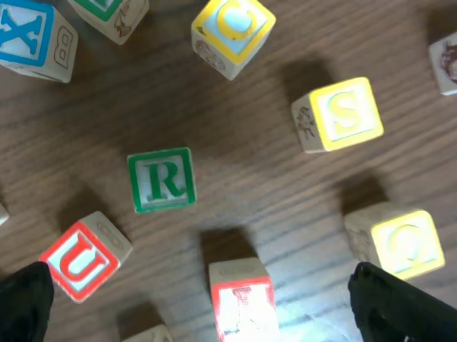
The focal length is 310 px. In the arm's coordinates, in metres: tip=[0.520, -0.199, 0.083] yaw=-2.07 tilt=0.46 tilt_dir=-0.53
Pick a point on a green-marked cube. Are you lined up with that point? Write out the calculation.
Green-marked cube: at (163, 184)
Spot straight below the gripper: (194, 230)
Error right in the image: about -0.015 m
Error up in the image: about 0.027 m
Image right, in the arm's axes = (cos(yaw), sin(yaw)) = (cos(-2.07), sin(-2.07)) = (-0.479, -0.878)
Image up, in the arm's axes = (-sin(yaw), cos(yaw)) = (0.878, -0.479)
Move = error right * image right + error up * image up = -0.015 * (-0.479, -0.878) + 0.027 * (0.878, -0.479) = (0.031, 0.000) m
Target = tip + move = (0.520, -0.199) + (0.031, 0.000) = (0.551, -0.199) m
Distance to move = sqrt(0.031^2 + 0.000^2) = 0.031 m
Lined up (within 0.02 m)? 0.031 >= 0.02, so no
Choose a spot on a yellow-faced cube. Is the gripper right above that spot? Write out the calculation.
Yellow-faced cube: at (334, 112)
Spot straight below the gripper: (194, 230)
Error right in the image: about 0.066 m
Error up in the image: about 0.062 m
Image right, in the arm's axes = (cos(yaw), sin(yaw)) = (cos(-2.07), sin(-2.07)) = (-0.479, -0.878)
Image up, in the arm's axes = (-sin(yaw), cos(yaw)) = (0.878, -0.479)
Move = error right * image right + error up * image up = 0.066 * (-0.479, -0.878) + 0.062 * (0.878, -0.479) = (0.023, -0.088) m
Target = tip + move = (0.520, -0.199) + (0.023, -0.088) = (0.543, -0.287) m
Distance to move = sqrt(0.023^2 + (-0.088)^2) = 0.091 m
Lined up (within 0.02 m)? 0.091 >= 0.02, so no
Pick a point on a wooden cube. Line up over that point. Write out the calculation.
Wooden cube: at (31, 36)
Spot straight below the gripper: (194, 230)
Error right in the image: about -0.078 m
Error up in the image: about 0.097 m
Image right, in the arm's axes = (cos(yaw), sin(yaw)) = (cos(-2.07), sin(-2.07)) = (-0.479, -0.878)
Image up, in the arm's axes = (-sin(yaw), cos(yaw)) = (0.878, -0.479)
Move = error right * image right + error up * image up = -0.078 * (-0.479, -0.878) + 0.097 * (0.878, -0.479) = (0.123, 0.022) m
Target = tip + move = (0.520, -0.199) + (0.123, 0.022) = (0.643, -0.177) m
Distance to move = sqrt(0.123^2 + 0.022^2) = 0.125 m
Lined up before the move (within 0.02 m)? 0.125 >= 0.02, so no
